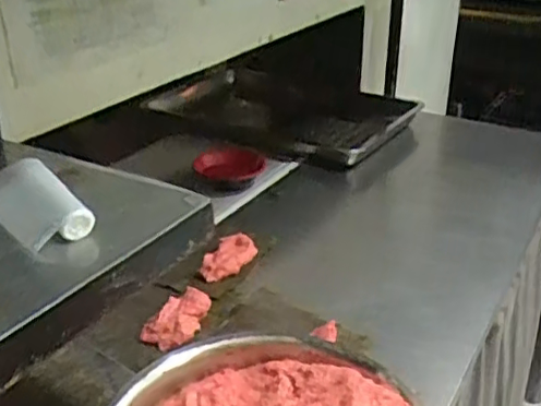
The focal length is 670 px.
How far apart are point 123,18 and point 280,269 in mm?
583

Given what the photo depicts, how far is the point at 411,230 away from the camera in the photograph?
1.197 meters

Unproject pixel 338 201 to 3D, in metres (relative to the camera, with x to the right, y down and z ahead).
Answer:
(0.145, -0.003, 1.427)

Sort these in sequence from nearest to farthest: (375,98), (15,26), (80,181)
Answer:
(80,181) → (15,26) → (375,98)

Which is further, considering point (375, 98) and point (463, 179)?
point (375, 98)

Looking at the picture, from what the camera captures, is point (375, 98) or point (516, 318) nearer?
point (516, 318)

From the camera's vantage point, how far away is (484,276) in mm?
1287

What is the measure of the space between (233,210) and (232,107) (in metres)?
0.535

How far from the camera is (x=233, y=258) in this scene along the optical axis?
3.373 ft

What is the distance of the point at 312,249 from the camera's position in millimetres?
1275

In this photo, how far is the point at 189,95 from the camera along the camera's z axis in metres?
1.710

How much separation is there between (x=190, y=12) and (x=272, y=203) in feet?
1.424

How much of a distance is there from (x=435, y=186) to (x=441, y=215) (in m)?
0.071

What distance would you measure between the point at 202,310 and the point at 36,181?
382 millimetres

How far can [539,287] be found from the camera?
141.1 centimetres

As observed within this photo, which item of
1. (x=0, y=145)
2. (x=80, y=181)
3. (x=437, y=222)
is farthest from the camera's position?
(x=437, y=222)

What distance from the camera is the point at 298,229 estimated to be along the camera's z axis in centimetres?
125.8

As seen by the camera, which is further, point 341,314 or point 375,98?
point 375,98

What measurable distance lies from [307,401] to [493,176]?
0.818m

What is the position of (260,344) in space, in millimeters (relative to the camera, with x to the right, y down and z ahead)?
(-11, 146, 695)

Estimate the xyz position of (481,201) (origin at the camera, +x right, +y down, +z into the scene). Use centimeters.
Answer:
(40.2, -0.3, 127.0)

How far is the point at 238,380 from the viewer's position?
0.682 meters

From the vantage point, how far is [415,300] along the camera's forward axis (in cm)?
134.3
